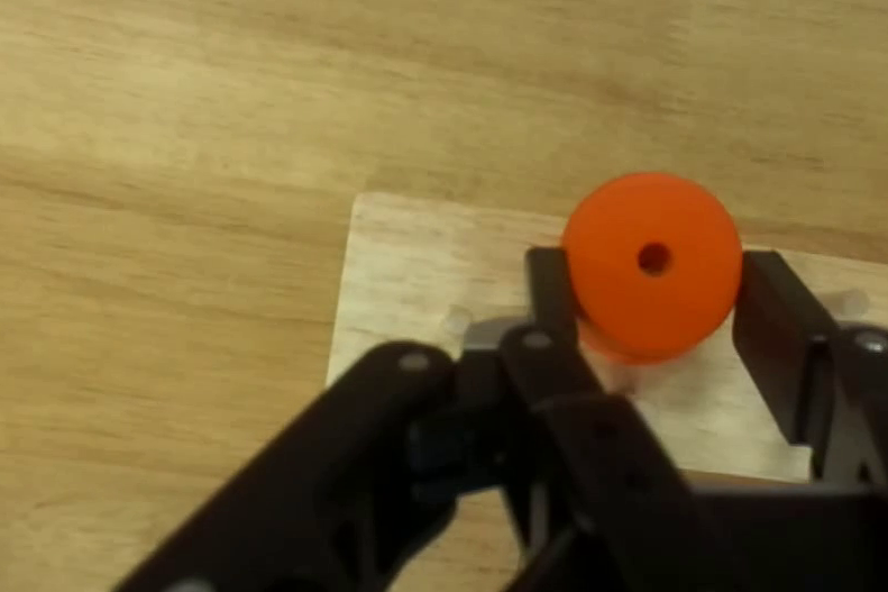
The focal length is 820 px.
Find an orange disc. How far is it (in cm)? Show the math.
Position in the image: (651, 235)
Edges: (634, 174), (678, 355)
Span in the image = √((678 − 634)² + (355 − 174)²) = 186 px
True span ≈ 3.6 cm
Depth = focal length × true span ÷ span in the image = 820 × 3.6 ÷ 186 = 15.9 cm
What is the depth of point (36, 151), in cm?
19.4
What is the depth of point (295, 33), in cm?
20.4
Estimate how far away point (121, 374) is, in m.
0.189
